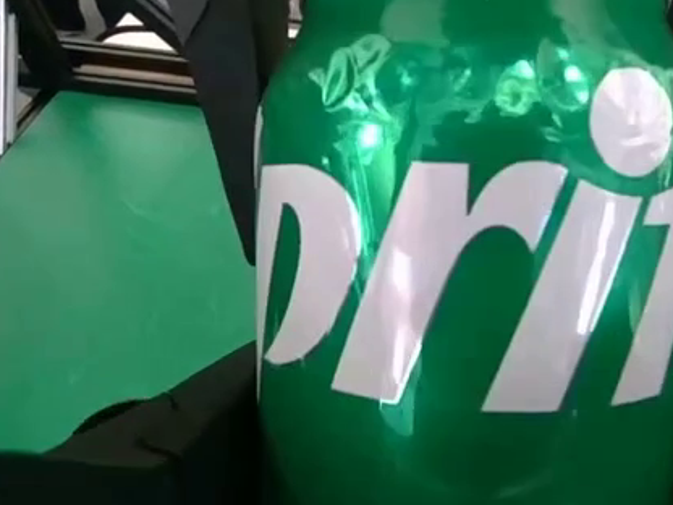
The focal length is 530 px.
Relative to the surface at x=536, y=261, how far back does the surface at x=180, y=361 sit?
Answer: 0.363 meters
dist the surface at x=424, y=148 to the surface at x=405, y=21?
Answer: 0.016 meters
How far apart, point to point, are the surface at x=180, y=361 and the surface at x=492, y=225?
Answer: 0.397 meters
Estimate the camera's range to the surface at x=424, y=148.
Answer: 0.059 meters
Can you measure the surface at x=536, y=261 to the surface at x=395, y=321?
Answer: 0.018 meters
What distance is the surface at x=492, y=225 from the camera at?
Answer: 0.058 meters
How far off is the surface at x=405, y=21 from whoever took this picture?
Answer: 0.062 meters
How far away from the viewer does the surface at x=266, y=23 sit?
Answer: 0.081 meters
